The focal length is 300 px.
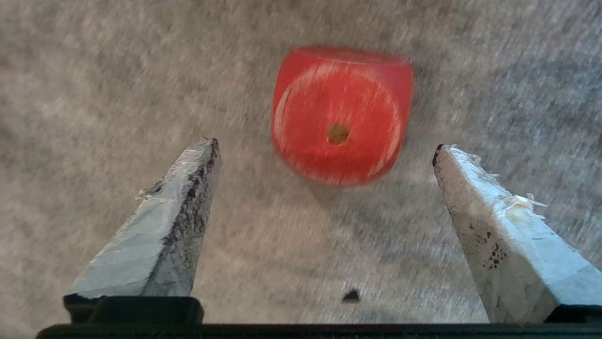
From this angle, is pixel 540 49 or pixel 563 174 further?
pixel 563 174

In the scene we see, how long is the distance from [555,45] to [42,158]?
0.33 meters

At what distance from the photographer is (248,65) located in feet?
0.56

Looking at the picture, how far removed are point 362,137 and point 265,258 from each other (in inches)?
5.55

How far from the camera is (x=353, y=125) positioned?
0.12 metres

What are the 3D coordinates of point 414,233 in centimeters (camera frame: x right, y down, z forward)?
(7.3, 3.9, 19.5)

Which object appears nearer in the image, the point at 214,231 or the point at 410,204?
the point at 410,204

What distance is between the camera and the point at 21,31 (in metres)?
0.19

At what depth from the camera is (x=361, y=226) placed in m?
0.20

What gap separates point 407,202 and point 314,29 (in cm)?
11.4

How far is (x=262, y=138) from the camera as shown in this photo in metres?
0.19

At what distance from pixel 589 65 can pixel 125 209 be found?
0.971ft

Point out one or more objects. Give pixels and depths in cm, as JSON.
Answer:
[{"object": "die", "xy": [341, 115], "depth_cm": 11.9}]

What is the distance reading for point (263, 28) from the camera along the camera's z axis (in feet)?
0.53

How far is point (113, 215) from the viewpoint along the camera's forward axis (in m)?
0.23

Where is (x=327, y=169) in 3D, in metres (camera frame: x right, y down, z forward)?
(0.011, -0.001, 0.126)

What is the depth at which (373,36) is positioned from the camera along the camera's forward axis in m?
0.15

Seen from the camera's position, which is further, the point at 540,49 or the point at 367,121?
the point at 540,49
